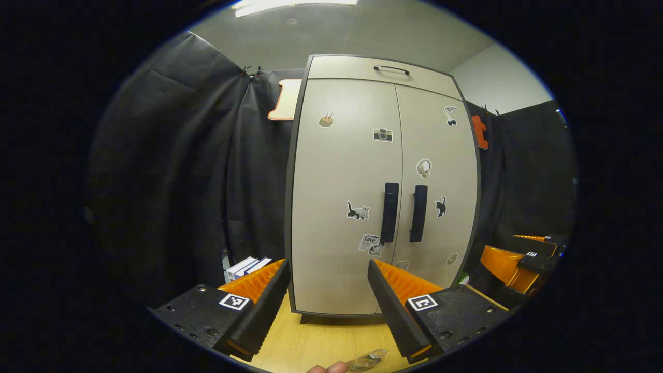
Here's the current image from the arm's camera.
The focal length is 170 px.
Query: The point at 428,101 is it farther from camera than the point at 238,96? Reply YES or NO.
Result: NO
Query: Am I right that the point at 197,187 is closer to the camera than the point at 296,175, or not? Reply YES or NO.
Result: NO
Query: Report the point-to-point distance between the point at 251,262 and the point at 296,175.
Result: Just about 42.8 centimetres.
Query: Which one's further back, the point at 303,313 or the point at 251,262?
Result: Probably the point at 251,262.
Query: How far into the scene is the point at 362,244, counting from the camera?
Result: 33.7 centimetres.
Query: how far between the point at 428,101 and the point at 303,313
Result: Around 76.0 centimetres.
